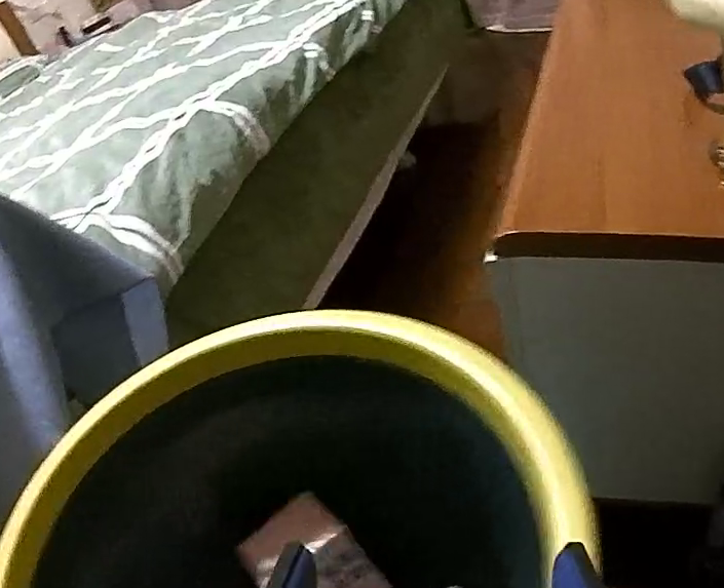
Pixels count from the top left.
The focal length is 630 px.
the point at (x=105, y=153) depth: 37.7 in.
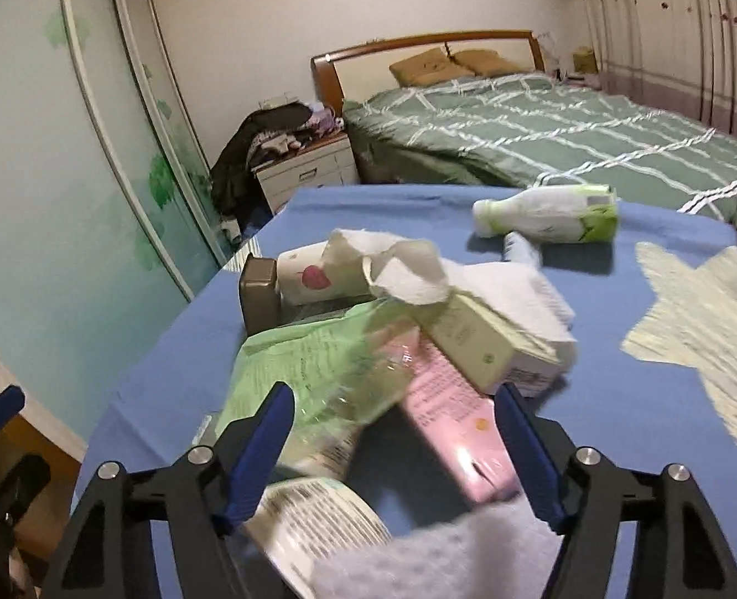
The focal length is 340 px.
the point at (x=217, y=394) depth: 11.1 in.
